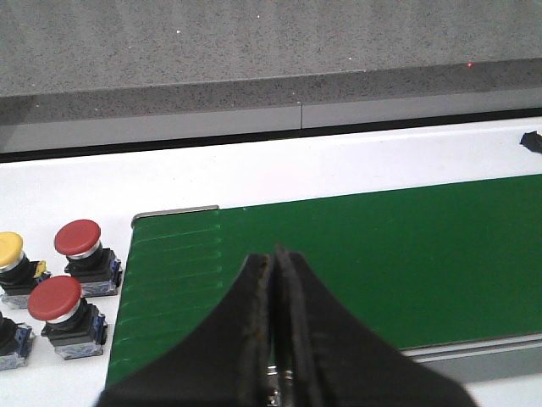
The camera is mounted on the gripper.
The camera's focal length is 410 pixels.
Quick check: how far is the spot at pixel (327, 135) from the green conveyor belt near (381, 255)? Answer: 27.5 centimeters
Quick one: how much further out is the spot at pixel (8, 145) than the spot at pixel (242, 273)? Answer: 44.0 centimeters
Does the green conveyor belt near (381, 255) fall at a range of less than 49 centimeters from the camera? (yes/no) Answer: Yes
